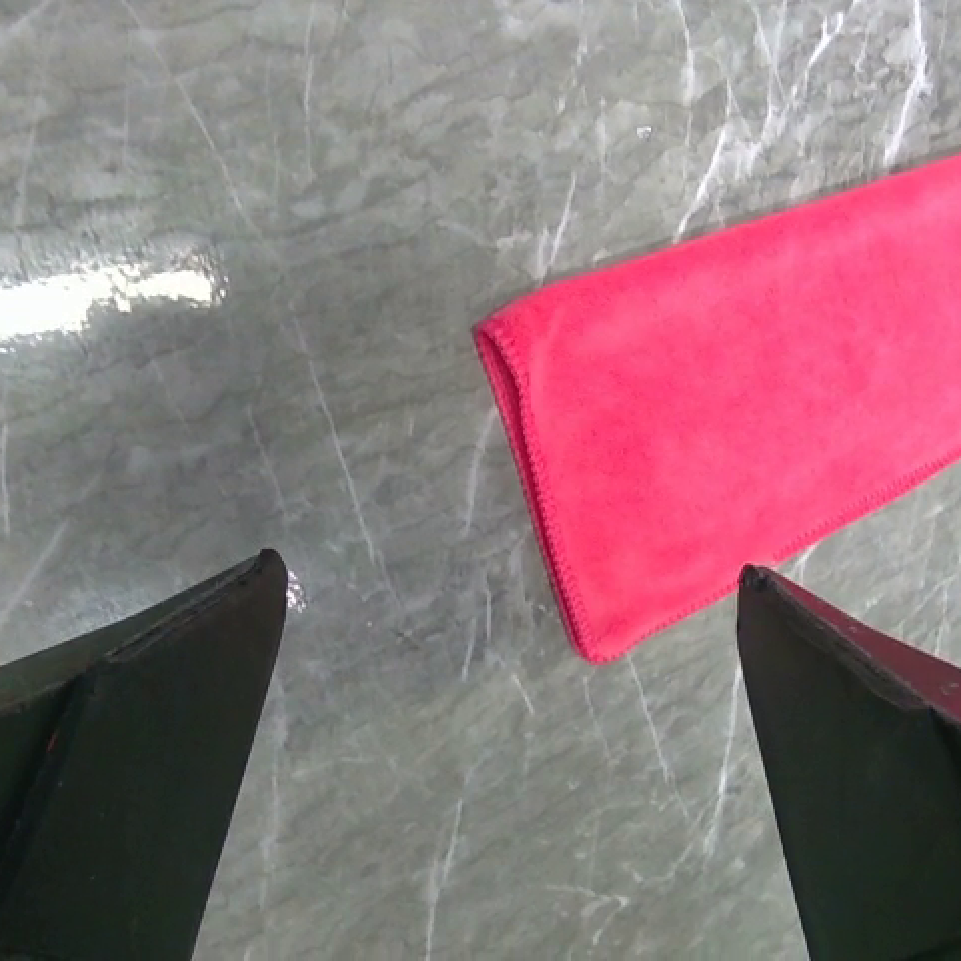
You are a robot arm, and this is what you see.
Where along the depth axis is the red towel at column 713, row 399, counting from the camera? Report lengths in mm. No need to be exact. Leave out the unit.
310

Say whether the arm needs to shift left or right to align with the red towel at column 713, row 399.
right

